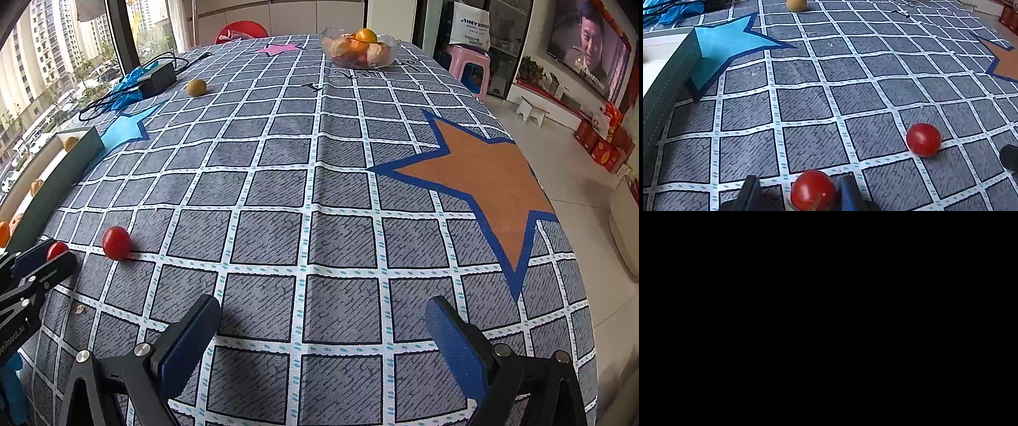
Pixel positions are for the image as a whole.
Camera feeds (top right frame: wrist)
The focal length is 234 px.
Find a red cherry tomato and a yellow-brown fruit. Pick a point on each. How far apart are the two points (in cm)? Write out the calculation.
Red cherry tomato: pixel (813, 194), depth ≈ 10.3 cm
Yellow-brown fruit: pixel (796, 3), depth ≈ 27.3 cm
Offset in the image plane ≈ 18.9 cm
Depth offset = 27.3 − 10.3 = 17.0 cm
Distance = √(offset in the image plane² + depth offset²) = √(18.9² + 17.0²) = 25.4 cm
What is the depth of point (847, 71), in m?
0.20
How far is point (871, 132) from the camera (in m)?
0.15
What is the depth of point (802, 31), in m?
0.24
